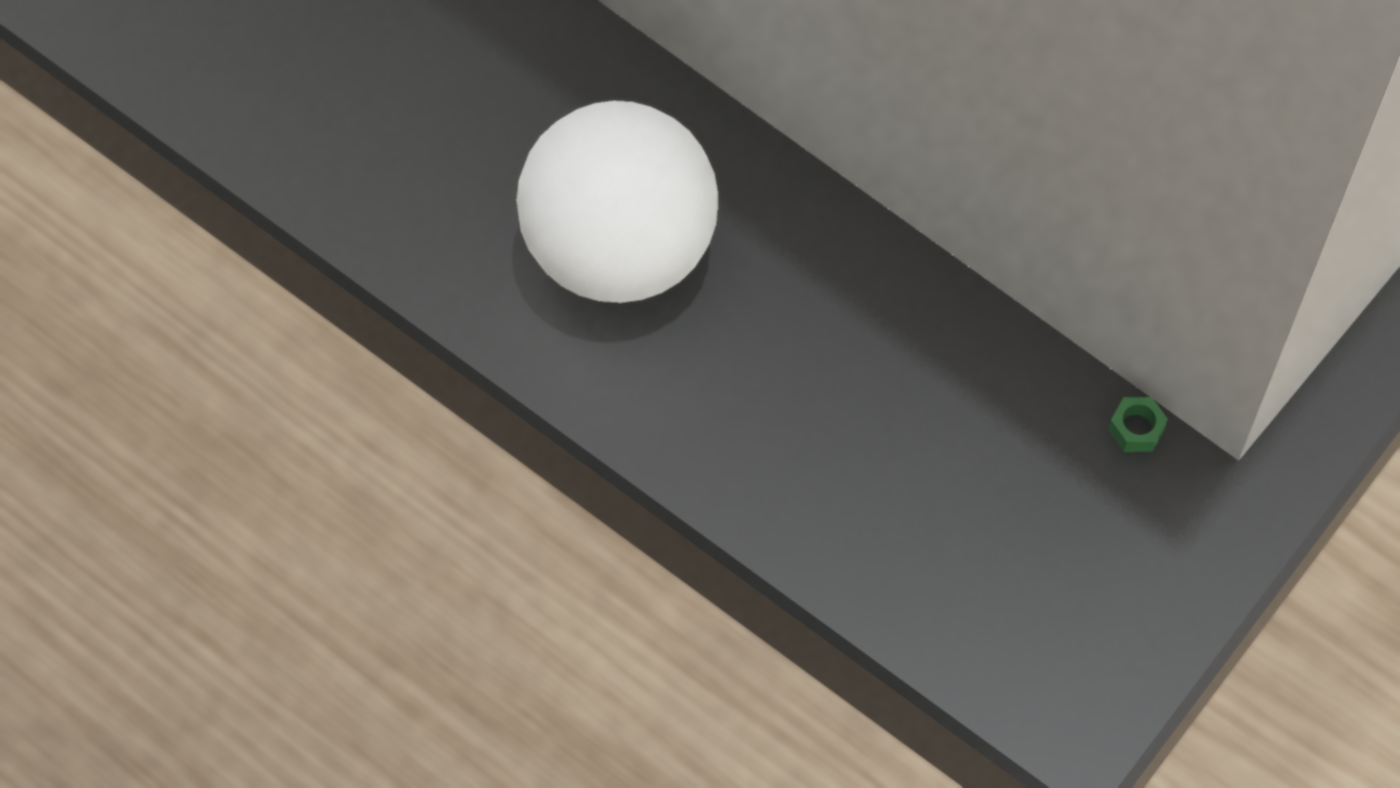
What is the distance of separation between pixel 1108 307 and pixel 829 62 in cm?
7.2

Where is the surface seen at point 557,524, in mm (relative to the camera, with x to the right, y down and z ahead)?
(-67, 61, 1346)

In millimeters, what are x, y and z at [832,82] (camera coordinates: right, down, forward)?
(26, -61, 568)

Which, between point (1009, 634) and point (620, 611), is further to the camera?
point (620, 611)

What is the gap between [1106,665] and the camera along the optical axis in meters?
0.55

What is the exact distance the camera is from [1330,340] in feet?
1.87

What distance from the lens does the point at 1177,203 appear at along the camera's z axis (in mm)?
509

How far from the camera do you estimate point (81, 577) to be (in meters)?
1.34

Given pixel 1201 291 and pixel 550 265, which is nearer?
pixel 1201 291

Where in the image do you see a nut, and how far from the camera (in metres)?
[1141, 409], 0.571 metres

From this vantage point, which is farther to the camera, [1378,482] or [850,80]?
[1378,482]

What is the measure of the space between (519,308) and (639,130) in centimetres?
5.0

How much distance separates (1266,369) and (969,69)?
0.257ft

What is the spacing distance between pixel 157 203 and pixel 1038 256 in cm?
92.2

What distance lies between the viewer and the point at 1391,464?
1.35 m

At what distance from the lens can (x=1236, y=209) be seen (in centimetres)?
49.7

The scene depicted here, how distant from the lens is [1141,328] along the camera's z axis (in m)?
0.56

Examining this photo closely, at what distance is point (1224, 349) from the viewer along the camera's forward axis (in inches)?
21.19
